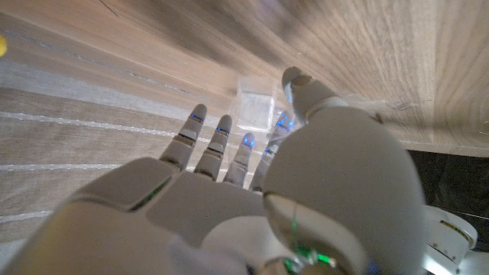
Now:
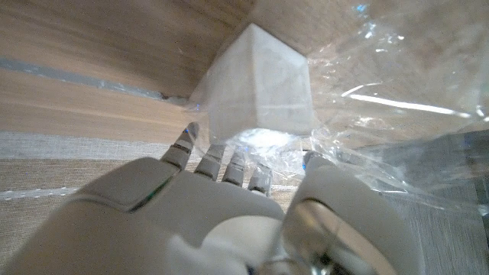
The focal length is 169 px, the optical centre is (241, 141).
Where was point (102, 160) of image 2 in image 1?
[169, 116]
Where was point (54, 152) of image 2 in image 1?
[149, 108]
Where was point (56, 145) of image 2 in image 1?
[150, 104]
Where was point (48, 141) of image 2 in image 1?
[147, 101]
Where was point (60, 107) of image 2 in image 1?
[184, 98]
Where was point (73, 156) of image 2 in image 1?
[157, 112]
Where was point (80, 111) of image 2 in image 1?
[189, 100]
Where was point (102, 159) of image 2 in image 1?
[170, 116]
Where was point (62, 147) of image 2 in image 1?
[152, 106]
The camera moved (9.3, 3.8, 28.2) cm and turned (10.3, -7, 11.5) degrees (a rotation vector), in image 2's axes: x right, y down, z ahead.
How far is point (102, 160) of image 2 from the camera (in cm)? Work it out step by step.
In image 1: (169, 116)
Lens distortion: small
Corrected for the turn = (169, 116) rotated by (-10.3, 7, -11.5) degrees = (192, 159)
Shift in x = 192 - 102 = 90 px
Pixels from centre = 192 - 241 = -49 px
Depth = (focal length * move right - pixels from centre * move ahead) / shift = (169 * 9.3 - (-49) * 28.2) / 90 = (1571.7 - (-1381.8)) / 90 = 2953.5 / 90 = 32.8 cm
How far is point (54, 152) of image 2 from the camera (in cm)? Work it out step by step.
In image 1: (149, 108)
Lens distortion: small
Corrected for the turn = (149, 108) rotated by (-10.3, 7, -11.5) degrees = (173, 155)
Shift in x = 173 - 54 = 119 px
Pixels from centre = 173 - 241 = -68 px
Depth = (focal length * move right - pixels from centre * move ahead) / shift = (169 * 9.3 - (-68) * 28.2) / 119 = (1571.7 - (-1917.6)) / 119 = 3489.3 / 119 = 29.3 cm
